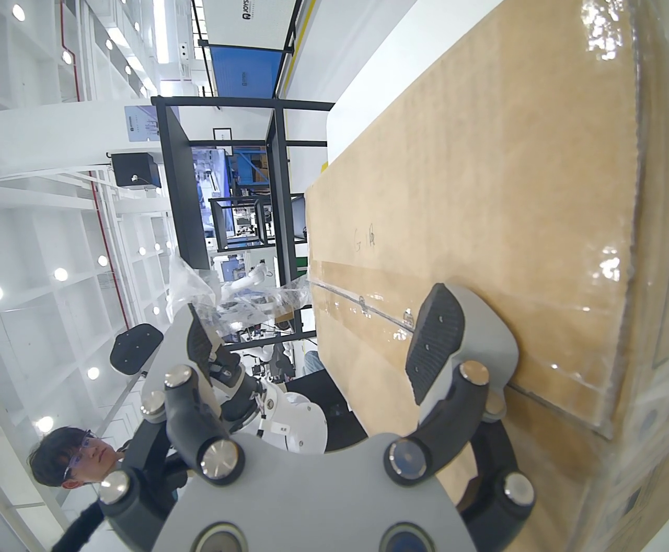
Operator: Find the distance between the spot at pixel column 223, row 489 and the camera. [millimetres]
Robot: 52 millimetres.
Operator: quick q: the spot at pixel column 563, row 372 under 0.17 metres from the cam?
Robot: Yes.
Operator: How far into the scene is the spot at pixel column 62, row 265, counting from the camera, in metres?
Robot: 3.377 metres.
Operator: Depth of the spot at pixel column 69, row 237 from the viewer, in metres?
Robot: 3.541 metres.
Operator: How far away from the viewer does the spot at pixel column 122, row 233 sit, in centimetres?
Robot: 414.6 centimetres.
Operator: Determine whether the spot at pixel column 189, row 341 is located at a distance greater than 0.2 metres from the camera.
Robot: No.
